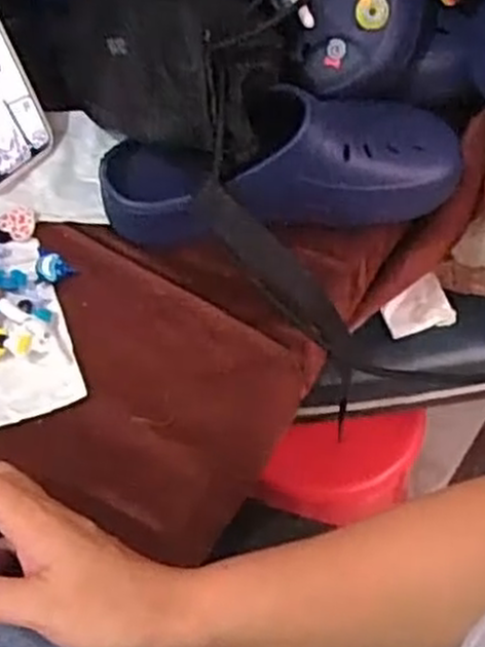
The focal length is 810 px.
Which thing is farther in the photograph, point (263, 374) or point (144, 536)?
point (263, 374)

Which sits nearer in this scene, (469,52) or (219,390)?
(219,390)

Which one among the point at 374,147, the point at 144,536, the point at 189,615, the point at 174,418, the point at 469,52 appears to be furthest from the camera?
the point at 469,52

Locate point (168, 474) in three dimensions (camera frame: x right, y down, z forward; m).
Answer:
(-0.045, 0.092, 0.489)

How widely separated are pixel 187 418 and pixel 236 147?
185 millimetres

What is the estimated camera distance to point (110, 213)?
59.6cm

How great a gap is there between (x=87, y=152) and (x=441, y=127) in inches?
10.79

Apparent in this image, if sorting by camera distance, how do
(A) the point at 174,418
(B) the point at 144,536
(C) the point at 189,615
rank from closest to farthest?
(C) the point at 189,615, (B) the point at 144,536, (A) the point at 174,418

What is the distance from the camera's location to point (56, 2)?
63.6cm

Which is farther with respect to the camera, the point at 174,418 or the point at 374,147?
the point at 374,147

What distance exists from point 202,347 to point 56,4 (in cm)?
30.6

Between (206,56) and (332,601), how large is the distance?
345 mm

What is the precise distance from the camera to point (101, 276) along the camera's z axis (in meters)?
0.569

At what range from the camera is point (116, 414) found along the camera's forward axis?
0.506 metres

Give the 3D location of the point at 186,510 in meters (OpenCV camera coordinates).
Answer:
(-0.034, 0.112, 0.480)

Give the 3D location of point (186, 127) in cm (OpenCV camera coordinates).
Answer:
(-3.9, -13.6, 56.8)

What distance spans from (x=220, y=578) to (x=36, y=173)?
0.364 meters

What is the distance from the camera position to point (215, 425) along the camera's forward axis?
0.513 metres

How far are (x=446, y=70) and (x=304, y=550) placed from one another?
0.426 meters

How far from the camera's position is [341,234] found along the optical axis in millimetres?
611

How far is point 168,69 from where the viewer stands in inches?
21.78

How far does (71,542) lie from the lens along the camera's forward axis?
378mm

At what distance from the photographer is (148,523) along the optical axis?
0.471m
